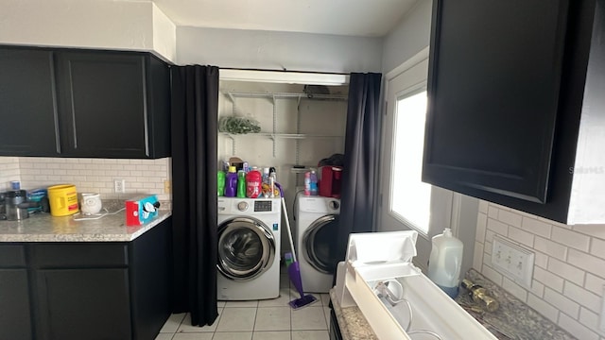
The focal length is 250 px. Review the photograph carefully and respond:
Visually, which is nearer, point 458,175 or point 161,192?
point 458,175

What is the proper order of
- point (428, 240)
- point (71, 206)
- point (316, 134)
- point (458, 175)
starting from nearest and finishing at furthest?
point (458, 175) → point (428, 240) → point (71, 206) → point (316, 134)

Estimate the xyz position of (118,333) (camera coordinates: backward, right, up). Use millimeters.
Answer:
(-1687, -1233, -1100)

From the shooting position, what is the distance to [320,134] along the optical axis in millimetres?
2953

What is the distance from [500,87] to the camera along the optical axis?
608 mm

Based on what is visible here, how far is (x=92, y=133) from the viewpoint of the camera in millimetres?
1888

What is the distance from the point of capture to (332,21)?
2014mm

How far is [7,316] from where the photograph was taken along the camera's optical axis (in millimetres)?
1635

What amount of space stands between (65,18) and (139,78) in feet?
2.03

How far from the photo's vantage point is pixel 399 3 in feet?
5.69

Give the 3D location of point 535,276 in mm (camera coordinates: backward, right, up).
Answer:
(-861, 798, -364)

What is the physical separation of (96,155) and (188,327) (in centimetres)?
157

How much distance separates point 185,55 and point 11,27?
3.61 ft

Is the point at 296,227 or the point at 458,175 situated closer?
the point at 458,175

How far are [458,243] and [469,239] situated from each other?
0.15 meters

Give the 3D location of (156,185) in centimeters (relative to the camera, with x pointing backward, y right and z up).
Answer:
(-224, -130, -14)

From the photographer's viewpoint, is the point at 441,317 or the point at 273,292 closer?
the point at 441,317

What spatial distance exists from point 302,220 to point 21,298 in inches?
79.2

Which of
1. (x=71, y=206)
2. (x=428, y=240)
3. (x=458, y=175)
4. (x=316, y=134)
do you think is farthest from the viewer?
(x=316, y=134)

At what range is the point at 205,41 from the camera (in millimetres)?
2205

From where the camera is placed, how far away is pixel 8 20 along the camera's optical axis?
175cm

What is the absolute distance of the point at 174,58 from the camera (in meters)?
2.18

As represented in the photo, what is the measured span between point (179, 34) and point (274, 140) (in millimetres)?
1349
